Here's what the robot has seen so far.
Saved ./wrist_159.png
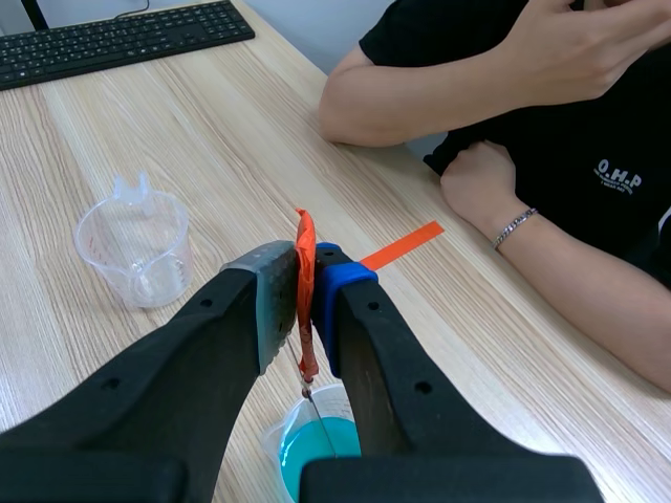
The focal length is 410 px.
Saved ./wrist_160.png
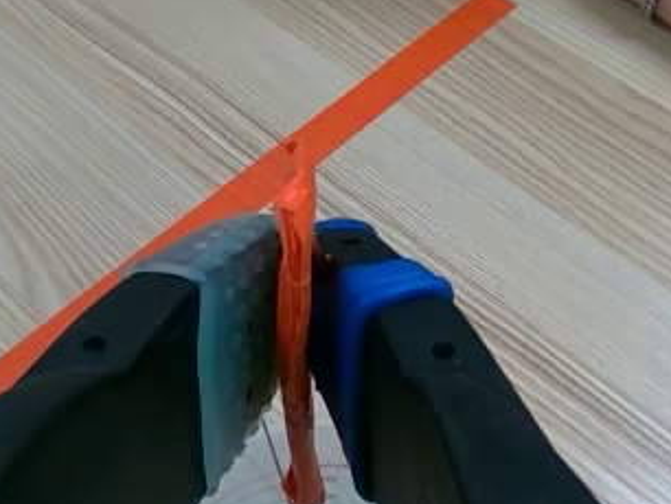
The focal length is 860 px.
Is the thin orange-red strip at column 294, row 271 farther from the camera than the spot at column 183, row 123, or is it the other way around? The spot at column 183, row 123.
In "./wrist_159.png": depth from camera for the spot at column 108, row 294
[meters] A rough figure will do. Approximately 0.42 m.
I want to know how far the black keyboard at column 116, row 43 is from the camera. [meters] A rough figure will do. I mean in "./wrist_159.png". Approximately 0.65 m.
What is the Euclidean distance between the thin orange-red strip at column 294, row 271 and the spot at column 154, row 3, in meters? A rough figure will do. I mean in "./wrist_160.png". Approximately 0.34 m.
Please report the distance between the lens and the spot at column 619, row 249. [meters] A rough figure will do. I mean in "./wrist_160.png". Approximately 0.33 m.
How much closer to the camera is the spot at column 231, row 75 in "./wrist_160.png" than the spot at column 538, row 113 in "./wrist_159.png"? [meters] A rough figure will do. 0.08 m.
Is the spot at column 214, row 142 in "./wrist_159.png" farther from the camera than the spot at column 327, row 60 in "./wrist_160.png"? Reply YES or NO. YES.
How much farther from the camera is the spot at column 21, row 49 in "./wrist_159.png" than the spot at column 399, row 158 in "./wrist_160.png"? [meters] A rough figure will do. 0.25 m.
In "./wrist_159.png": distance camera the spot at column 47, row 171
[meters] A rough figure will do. Approximately 0.51 m.
